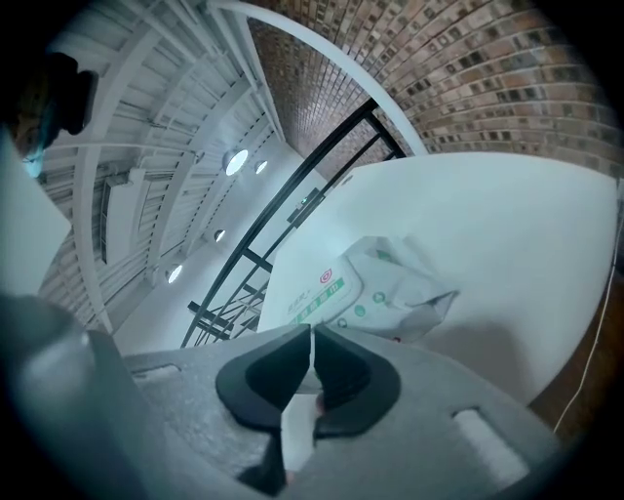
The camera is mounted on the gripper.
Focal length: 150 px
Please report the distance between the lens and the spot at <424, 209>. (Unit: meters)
0.184 m
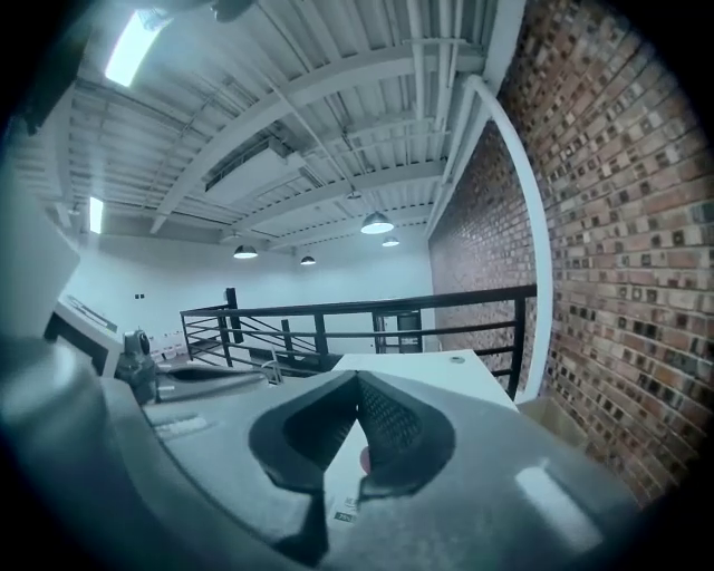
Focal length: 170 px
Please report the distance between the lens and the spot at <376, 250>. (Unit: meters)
5.945 m
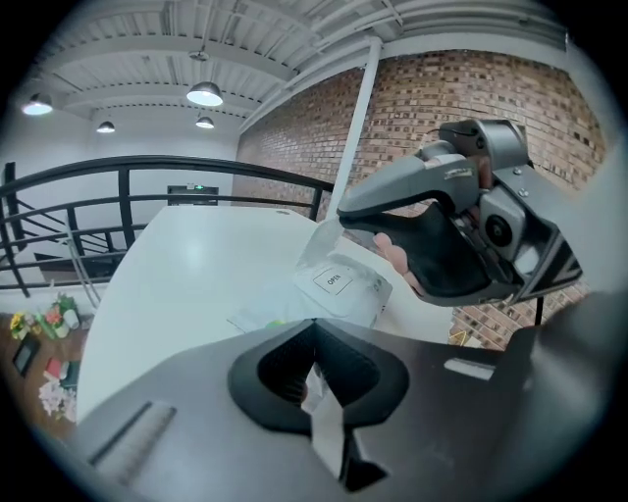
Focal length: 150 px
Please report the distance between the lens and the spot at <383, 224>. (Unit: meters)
0.114 m
